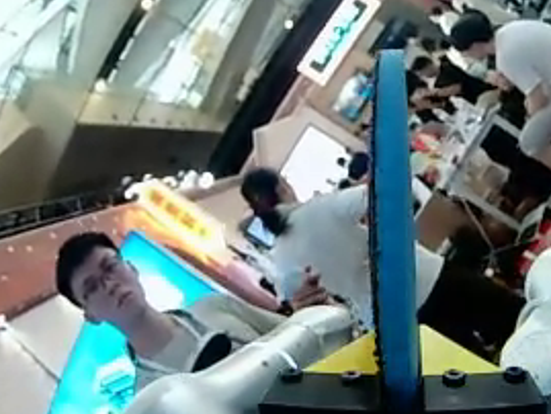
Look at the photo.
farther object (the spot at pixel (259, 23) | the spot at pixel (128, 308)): The spot at pixel (259, 23).
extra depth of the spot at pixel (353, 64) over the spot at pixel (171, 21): 1.06 m.
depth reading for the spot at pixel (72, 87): 5.19 m.
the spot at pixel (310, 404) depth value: 0.08 m.
